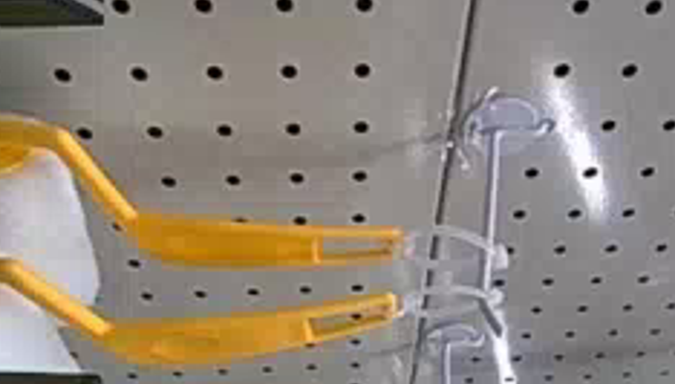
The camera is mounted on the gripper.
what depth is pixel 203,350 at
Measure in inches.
Pixel 203,350 sits about 8.1 in away.
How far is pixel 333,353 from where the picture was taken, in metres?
0.407 m, roughly.
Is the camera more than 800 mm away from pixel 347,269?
No.
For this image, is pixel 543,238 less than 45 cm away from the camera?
Yes.
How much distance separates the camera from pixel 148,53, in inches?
That's 9.6 in.
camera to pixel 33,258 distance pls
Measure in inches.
The camera is 8.4 in from pixel 33,258.
